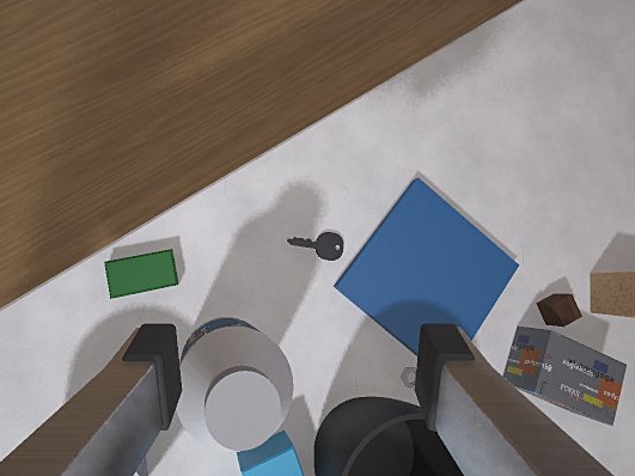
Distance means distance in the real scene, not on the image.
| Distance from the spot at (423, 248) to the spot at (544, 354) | 10.7 cm |
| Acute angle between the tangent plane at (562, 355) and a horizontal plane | 0° |
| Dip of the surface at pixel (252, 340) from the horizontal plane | 59° |
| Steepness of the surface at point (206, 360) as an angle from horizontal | 59° |
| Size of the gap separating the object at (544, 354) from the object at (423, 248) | 2.9 cm |
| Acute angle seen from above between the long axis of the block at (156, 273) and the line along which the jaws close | 12° |
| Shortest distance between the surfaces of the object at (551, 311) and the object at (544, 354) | 1.0 cm |
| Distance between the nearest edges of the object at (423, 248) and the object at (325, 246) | 0.9 cm |
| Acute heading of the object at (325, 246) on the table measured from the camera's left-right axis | 7° |
